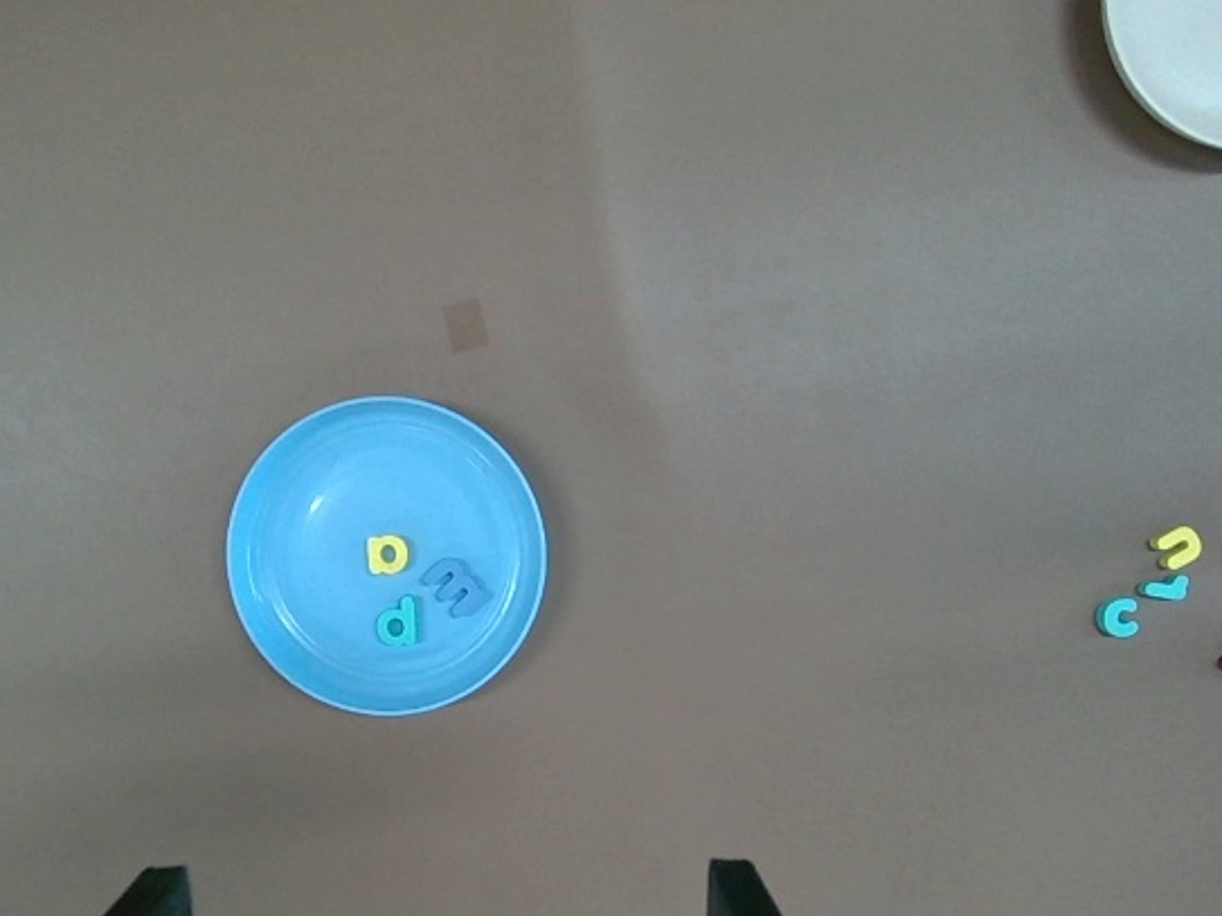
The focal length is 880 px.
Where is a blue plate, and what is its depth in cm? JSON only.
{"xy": [383, 534], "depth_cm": 55.5}
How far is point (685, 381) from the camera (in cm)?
54.9
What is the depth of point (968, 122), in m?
0.532
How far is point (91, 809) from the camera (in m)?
0.581
